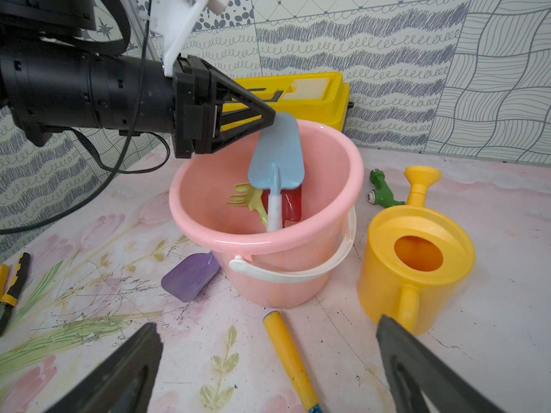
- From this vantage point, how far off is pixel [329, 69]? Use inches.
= 21.2
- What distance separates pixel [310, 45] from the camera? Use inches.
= 20.6
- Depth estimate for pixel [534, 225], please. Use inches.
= 14.9
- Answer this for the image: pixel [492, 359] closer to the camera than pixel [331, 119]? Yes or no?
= yes
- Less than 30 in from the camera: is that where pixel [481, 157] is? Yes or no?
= yes
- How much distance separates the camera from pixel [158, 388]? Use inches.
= 11.3
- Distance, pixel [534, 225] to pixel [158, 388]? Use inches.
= 23.1
